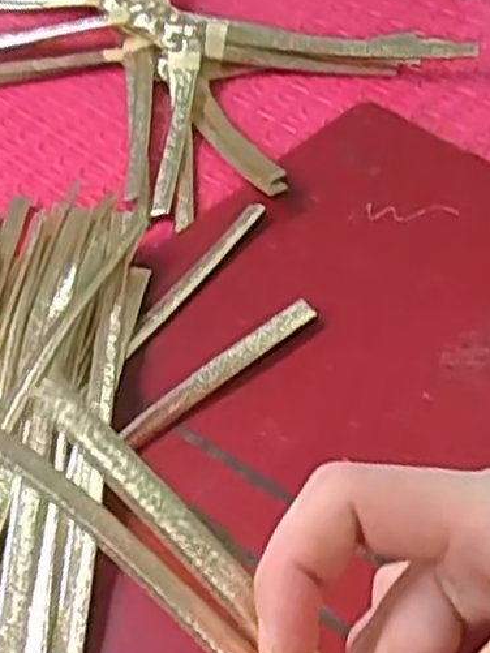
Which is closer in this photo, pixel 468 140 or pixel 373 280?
pixel 373 280

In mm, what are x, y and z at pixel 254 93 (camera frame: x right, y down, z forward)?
(5, -123, 505)

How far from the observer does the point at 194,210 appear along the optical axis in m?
0.450

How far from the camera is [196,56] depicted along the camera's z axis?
0.498 m

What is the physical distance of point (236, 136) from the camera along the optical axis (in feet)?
1.537

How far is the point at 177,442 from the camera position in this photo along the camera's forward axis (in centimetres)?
34.4

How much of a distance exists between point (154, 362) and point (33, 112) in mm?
208

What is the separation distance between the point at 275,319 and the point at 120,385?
0.210 ft

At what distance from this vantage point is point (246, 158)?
450 mm

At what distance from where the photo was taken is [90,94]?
0.515 meters

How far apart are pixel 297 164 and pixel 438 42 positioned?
12.7 cm

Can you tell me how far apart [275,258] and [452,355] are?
85 mm

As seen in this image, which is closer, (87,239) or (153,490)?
(153,490)

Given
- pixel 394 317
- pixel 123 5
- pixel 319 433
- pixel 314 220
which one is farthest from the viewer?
pixel 123 5

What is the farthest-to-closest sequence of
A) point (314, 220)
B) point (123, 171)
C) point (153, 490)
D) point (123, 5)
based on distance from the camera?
point (123, 5) > point (123, 171) > point (314, 220) > point (153, 490)

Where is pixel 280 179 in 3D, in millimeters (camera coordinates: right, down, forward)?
(16, -64, 415)

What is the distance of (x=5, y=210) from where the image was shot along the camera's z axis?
1.487 ft

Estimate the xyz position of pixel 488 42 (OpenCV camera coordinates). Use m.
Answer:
(0.131, -0.153, 0.519)

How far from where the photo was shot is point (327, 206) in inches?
16.62

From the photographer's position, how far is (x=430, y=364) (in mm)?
360

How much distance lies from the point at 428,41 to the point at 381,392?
238 mm

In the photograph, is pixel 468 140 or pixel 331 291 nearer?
pixel 331 291

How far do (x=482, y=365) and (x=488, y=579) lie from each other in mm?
189
